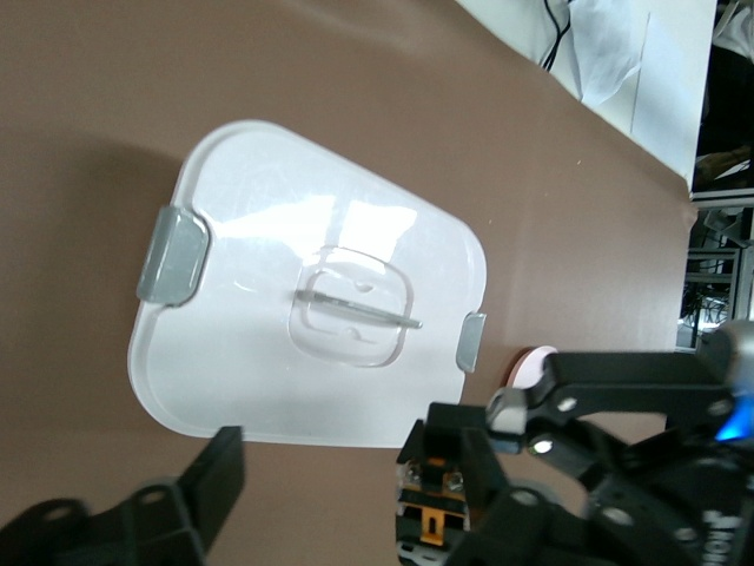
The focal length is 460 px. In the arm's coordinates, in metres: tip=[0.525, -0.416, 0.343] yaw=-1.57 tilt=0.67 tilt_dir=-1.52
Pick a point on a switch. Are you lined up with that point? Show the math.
Switch: pixel (430, 511)
Where the gripper would land if lowered straight down: (196, 369)
Offset right in the picture ≈ 0.036 m
Offset up in the picture ≈ -0.030 m
Picture right, in the arm's axes = (cos(yaw), sin(yaw)) = (cos(-1.57), sin(-1.57)) = (0.001, -1.000)
Picture up, in the arm's axes = (-sin(yaw), cos(yaw)) = (1.000, 0.001)
Move = offset right × picture right + offset up × picture up = 0.036 × (0.001, -1.000) + (-0.030) × (1.000, 0.001) = (-0.030, -0.036) m
Goal = tip + move = (0.525, -0.416) + (-0.030, -0.036) = (0.495, -0.452) m
Length of the move = √((-0.030)² + (-0.036)²) = 0.047 m
Lined up (within 0.02 m)? 0.047 ≥ 0.02, so no
